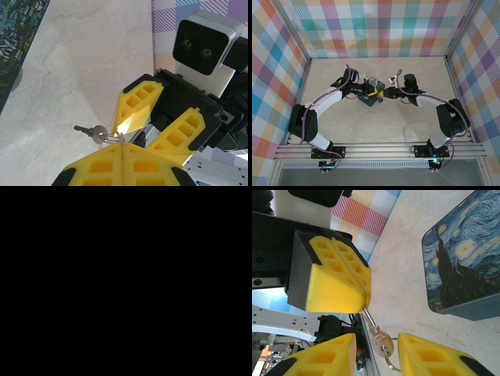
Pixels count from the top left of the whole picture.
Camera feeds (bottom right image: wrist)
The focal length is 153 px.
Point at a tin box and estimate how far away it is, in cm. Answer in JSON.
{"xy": [461, 263], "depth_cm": 16.4}
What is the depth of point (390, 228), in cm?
55.3
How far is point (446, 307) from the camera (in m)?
0.166
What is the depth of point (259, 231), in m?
0.106
